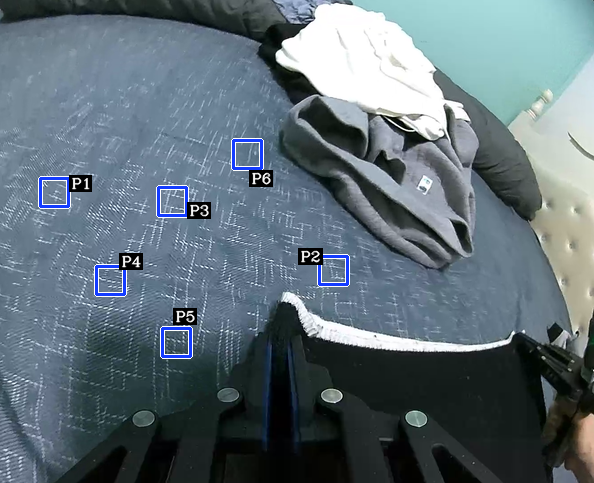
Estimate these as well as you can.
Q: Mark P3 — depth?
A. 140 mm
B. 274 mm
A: A
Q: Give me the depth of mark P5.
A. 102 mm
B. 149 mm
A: A
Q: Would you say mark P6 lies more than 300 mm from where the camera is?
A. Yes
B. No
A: B
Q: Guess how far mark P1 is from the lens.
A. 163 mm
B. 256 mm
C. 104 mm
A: C
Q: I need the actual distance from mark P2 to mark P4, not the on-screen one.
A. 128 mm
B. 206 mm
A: A
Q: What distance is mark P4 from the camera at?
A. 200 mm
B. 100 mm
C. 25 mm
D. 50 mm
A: B
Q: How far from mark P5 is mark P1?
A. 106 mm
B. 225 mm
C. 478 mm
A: A
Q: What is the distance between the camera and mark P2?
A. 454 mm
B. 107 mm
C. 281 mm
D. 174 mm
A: D
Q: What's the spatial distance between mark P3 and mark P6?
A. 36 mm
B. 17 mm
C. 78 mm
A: C
